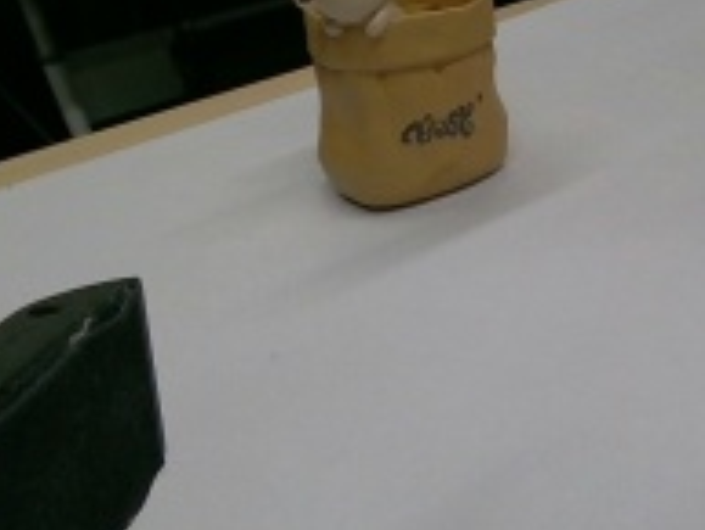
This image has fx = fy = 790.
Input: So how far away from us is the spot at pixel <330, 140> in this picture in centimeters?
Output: Around 33.8 centimetres.
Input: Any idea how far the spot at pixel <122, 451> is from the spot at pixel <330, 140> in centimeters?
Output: Around 25.9 centimetres.
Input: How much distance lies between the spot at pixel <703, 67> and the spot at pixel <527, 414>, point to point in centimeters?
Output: Around 29.5 centimetres.
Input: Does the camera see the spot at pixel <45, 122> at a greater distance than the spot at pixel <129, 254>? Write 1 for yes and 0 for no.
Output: 1
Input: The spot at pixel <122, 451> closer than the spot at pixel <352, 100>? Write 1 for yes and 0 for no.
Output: 1
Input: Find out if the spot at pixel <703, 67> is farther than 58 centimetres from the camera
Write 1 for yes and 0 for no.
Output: 0
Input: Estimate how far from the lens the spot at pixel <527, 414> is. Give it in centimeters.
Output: Around 21.9 centimetres.
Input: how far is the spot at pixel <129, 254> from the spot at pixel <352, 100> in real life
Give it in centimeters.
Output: Around 11.3 centimetres.
